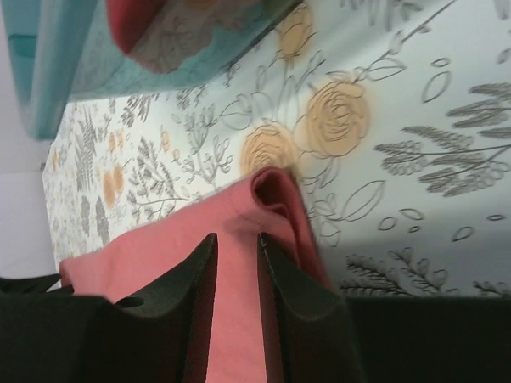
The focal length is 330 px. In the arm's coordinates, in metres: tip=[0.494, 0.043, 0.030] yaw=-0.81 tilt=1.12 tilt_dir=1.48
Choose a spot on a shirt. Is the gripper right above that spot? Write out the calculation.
Shirt: pixel (164, 246)
Spot straight below the gripper: (251, 238)
Error right in the picture: about -0.095 m
Error up in the picture: about -0.024 m
Picture right, in the arm's axes = (cos(yaw), sin(yaw)) = (cos(-0.81), sin(-0.81)) = (0.689, -0.724)
Picture up, in the arm's axes = (-sin(yaw), cos(yaw)) = (0.724, 0.689)
Move = error right * picture right + error up * picture up = -0.095 * (0.689, -0.724) + (-0.024) * (0.724, 0.689) = (-0.083, 0.052) m
Target = tip + move = (0.494, 0.043) + (-0.083, 0.052) = (0.411, 0.095) m
Distance to move = sqrt((-0.083)^2 + 0.052^2) = 0.098 m
Lined up (within 0.02 m)? 0.098 >= 0.02, so no
